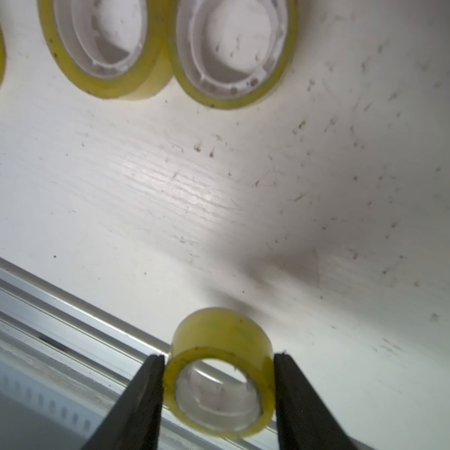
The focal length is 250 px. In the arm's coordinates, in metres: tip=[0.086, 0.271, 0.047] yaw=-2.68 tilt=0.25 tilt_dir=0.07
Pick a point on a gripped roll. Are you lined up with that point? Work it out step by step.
Gripped roll: pixel (220, 330)
Spot straight below the gripper: (235, 296)
Error right in the image: about 0.002 m
Error up in the image: about 0.017 m, ignoring height (the point only appears below the landing spot because of the viewpoint)
Image right, in the arm's axes = (cos(yaw), sin(yaw)) = (cos(-2.68), sin(-2.68)) = (-0.895, -0.445)
Image up, in the arm's axes = (-sin(yaw), cos(yaw)) = (0.445, -0.895)
Move = error right * image right + error up * image up = 0.002 * (-0.895, -0.445) + 0.017 * (0.445, -0.895) = (0.006, -0.016) m
Target = tip + move = (0.086, 0.271) + (0.006, -0.016) = (0.092, 0.255) m
Length of the move = sqrt(0.006^2 + (-0.016)^2) = 0.017 m
Lined up (within 0.02 m)? 0.017 < 0.02, so yes
